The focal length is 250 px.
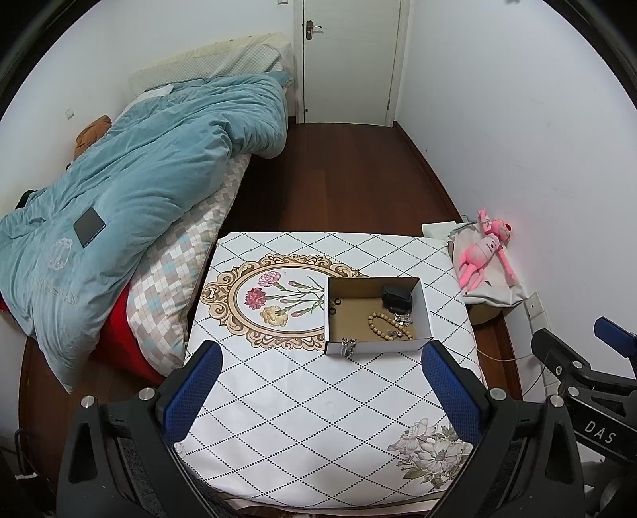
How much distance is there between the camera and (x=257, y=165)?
1545mm

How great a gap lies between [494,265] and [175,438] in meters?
1.085

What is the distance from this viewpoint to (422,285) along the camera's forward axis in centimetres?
41.6

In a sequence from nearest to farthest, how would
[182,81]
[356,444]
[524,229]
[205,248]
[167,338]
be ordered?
[356,444] → [167,338] → [205,248] → [524,229] → [182,81]

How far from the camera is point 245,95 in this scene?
1014mm

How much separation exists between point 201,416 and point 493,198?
1.263 metres

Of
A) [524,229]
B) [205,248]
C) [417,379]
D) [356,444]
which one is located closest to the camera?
[356,444]

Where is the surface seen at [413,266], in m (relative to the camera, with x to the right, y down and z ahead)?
(0.211, -0.010, 0.529)

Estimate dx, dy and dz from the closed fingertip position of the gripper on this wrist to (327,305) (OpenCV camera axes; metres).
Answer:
(0.011, 0.020, 0.262)

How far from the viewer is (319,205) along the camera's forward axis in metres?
1.300

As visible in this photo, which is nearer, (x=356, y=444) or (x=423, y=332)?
(x=356, y=444)

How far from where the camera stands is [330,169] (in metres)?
1.517

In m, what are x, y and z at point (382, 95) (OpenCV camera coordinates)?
(0.566, -1.604, 1.766)

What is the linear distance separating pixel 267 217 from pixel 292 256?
77.7cm

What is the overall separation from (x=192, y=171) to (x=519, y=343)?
4.132ft

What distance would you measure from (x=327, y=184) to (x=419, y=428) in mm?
1351

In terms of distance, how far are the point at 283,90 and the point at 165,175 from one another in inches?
57.60

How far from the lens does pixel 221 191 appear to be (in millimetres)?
675

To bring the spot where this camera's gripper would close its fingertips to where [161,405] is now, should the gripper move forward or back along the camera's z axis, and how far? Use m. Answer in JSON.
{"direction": "back", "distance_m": 0.074}

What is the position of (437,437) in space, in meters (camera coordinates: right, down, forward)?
(0.205, 0.292, 0.319)

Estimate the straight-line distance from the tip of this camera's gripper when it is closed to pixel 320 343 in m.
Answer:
0.312

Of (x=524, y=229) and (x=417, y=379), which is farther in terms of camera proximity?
(x=524, y=229)

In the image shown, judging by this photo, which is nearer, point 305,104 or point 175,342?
point 175,342

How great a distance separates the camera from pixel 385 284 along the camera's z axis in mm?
441

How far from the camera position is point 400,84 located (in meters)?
1.657

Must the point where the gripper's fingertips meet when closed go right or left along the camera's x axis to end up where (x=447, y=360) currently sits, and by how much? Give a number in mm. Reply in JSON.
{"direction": "right", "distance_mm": 51}

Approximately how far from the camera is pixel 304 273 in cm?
51.3
